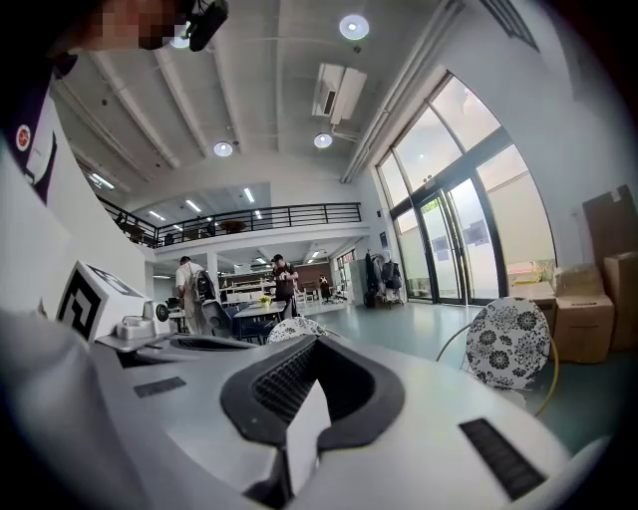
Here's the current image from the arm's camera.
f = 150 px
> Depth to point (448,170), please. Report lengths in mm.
Close to 2057 mm.
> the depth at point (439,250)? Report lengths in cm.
I'd estimate 260.7 cm.
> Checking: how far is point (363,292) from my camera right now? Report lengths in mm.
4255 mm.
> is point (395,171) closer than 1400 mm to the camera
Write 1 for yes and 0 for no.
0
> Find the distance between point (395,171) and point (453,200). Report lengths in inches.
Approximately 72.7 in.
